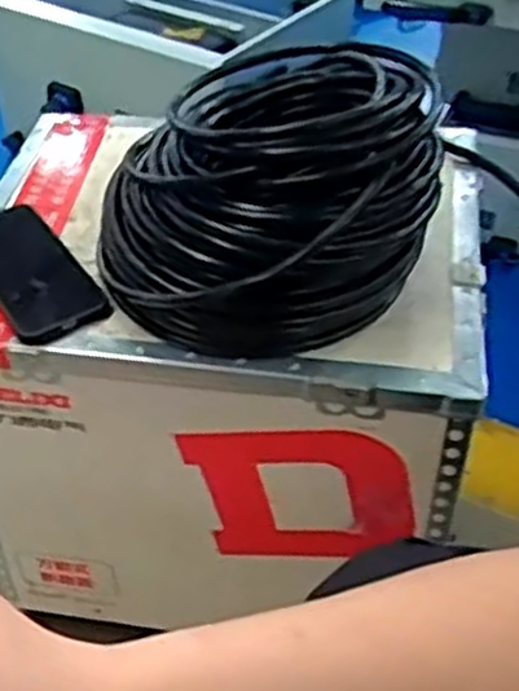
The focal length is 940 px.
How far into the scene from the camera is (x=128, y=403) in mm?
744

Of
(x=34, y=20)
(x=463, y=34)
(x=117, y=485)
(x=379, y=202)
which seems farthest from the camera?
(x=34, y=20)

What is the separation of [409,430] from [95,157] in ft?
1.426

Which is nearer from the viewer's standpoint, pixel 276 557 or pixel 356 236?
pixel 356 236

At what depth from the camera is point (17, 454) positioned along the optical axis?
80.3cm

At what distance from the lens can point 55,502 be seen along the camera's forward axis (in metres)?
0.842

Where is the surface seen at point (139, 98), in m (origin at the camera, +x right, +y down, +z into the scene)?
(-0.213, -0.434, 1.650)

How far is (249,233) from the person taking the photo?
65.7 cm

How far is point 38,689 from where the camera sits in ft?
0.942

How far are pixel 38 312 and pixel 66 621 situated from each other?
1.296 ft

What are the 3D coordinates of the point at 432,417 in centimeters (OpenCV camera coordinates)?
(12.4, 5.2, 69.8)

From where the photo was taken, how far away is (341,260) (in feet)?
2.199

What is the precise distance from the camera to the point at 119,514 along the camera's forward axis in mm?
841

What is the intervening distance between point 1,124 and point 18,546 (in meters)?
1.229

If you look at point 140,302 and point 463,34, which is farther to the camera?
point 463,34

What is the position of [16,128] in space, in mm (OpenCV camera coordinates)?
(-489, -436, 1855)

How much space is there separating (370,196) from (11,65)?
1.329 metres

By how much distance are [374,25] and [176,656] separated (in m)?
1.549

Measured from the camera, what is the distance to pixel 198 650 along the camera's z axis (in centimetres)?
33.7

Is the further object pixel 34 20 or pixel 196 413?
pixel 34 20

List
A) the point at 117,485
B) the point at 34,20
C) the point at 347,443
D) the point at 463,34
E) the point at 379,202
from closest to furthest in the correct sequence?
the point at 379,202 → the point at 347,443 → the point at 117,485 → the point at 463,34 → the point at 34,20

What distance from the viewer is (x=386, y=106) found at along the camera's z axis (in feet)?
2.175

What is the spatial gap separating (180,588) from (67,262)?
0.343 m
